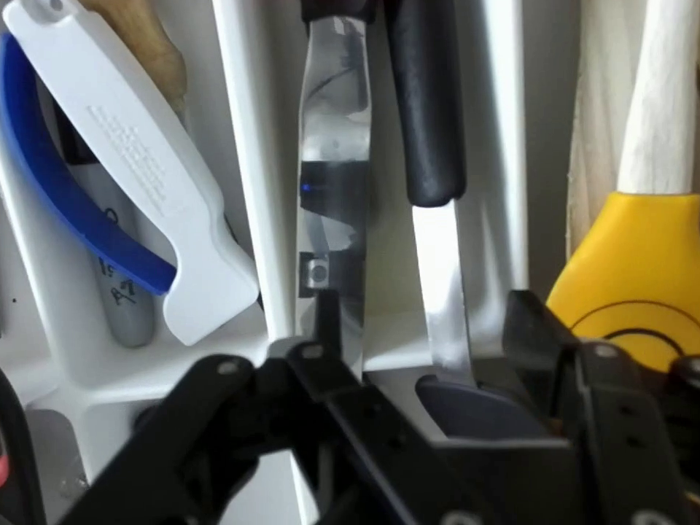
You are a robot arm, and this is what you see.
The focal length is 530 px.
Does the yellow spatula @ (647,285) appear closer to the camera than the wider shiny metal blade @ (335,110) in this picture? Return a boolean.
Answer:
true
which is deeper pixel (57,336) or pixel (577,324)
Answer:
pixel (57,336)
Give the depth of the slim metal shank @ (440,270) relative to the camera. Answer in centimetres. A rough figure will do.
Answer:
21
